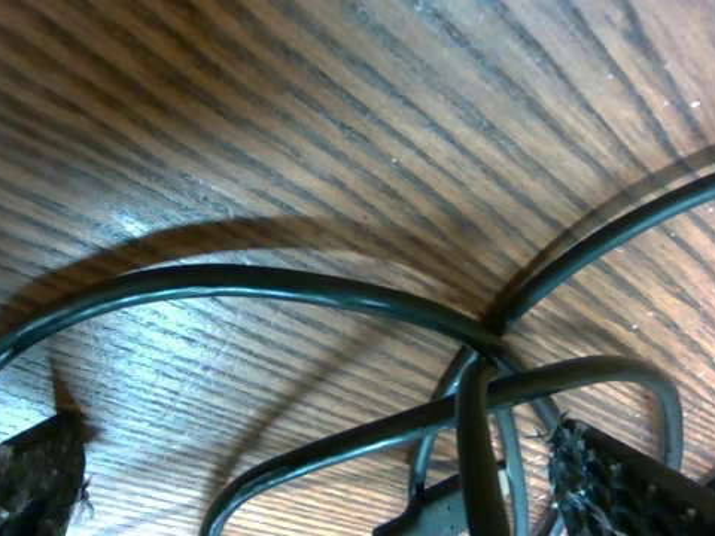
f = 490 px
### is the point at (712,246) nearer to camera compared to the point at (368,161)
Answer yes or no.
no

### distance from camera to the point at (402,471), in mm? Reply in plain English.
121 millimetres, roughly.

### Depth estimate for the point at (110,72), please. [mm] Reply in plain English.
Depth: 58 millimetres.

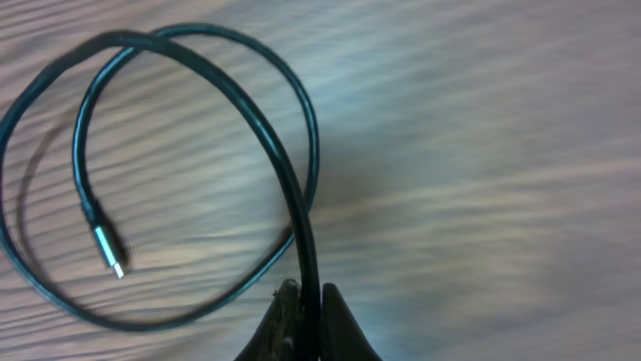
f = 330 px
### distance from camera to the point at (613,345), in mm? Reply in plain English.
162 millimetres, roughly.

### Depth estimate for the point at (491,91), please. [mm] Reply in plain English.
Depth: 157 millimetres.

